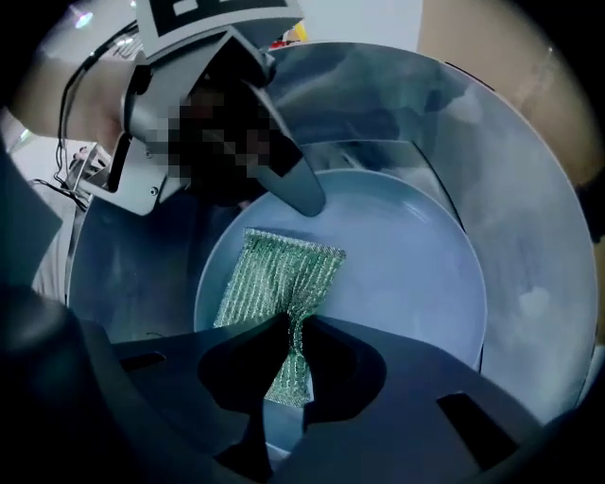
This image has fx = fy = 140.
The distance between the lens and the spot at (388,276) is 4in.
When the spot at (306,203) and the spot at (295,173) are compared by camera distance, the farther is the spot at (306,203).
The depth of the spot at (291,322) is 4in.
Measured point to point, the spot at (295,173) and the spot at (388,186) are 3in apart.
